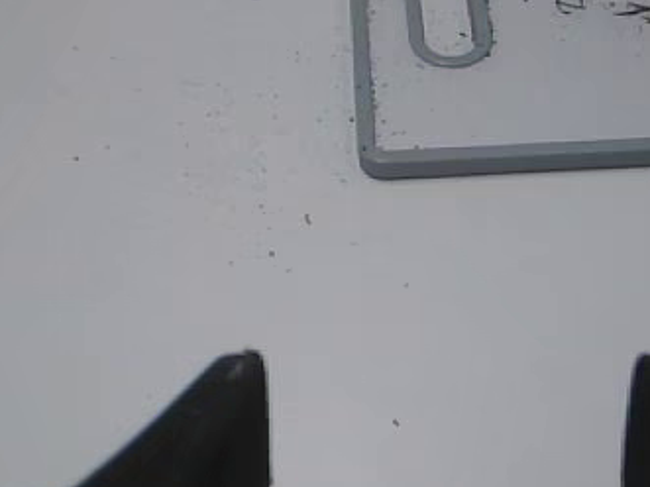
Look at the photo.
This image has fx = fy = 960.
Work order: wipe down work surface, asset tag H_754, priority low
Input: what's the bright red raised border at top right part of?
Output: Border is grey, not red; it edges a white panel
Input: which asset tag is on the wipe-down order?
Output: The asset tag is H_754.
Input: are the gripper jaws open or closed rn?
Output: Open, spread wide apart
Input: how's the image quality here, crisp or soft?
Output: A bit soft and low-res
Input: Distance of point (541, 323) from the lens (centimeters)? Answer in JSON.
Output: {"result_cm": 37.0}
